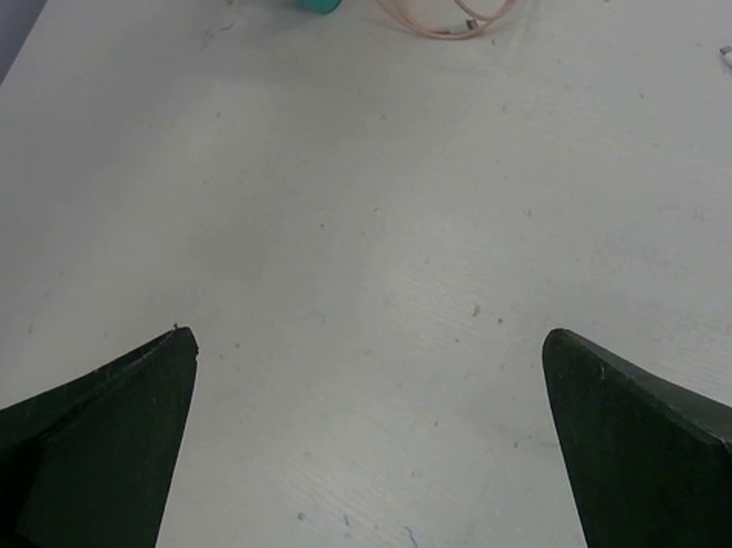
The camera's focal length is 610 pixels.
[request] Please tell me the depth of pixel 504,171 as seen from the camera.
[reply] 36.8 cm.
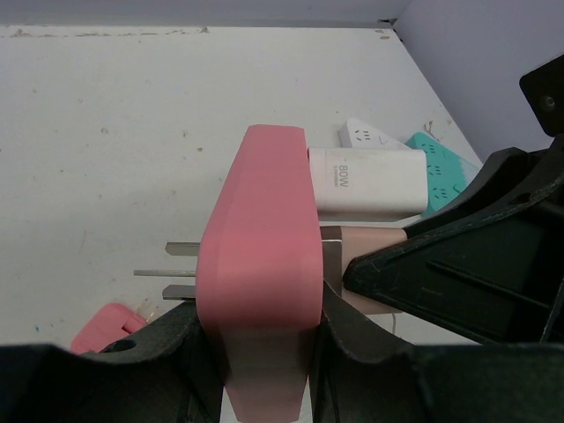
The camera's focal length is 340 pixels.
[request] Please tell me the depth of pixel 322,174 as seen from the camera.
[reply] 15.5 cm.
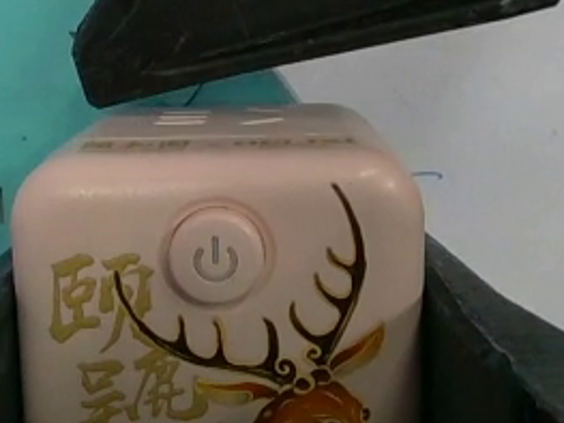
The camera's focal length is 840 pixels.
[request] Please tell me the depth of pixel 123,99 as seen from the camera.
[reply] 14.5 cm.
